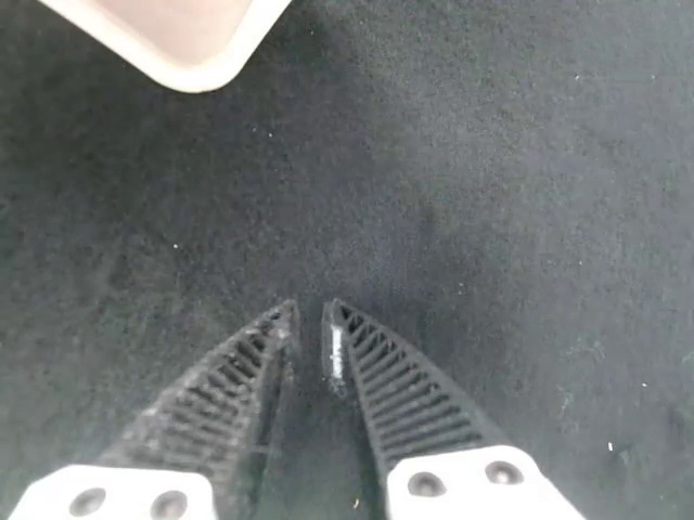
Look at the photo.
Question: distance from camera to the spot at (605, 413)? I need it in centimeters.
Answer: Roughly 19.2 cm

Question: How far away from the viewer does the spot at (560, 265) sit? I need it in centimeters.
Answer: Roughly 19.6 cm

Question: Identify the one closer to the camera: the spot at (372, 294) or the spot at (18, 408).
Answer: The spot at (18, 408)

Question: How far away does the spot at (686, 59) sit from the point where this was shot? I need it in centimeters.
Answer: Roughly 24.6 cm

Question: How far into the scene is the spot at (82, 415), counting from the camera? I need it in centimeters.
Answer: Roughly 13.1 cm

